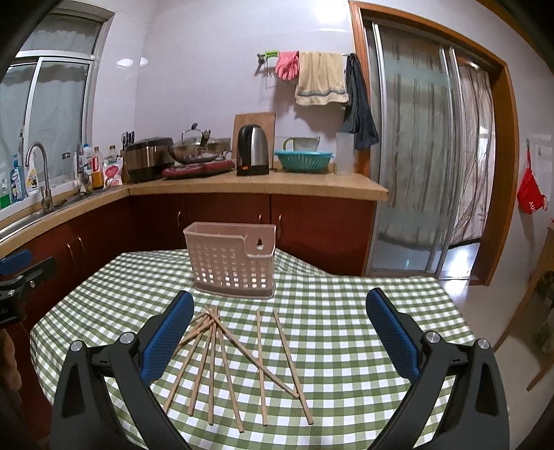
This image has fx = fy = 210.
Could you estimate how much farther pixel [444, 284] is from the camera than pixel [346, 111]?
Around 0.356 m.
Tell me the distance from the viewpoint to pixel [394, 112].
Around 1.201 m.
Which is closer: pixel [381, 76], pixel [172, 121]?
Pixel [381, 76].
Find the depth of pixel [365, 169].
Around 1.122 m.
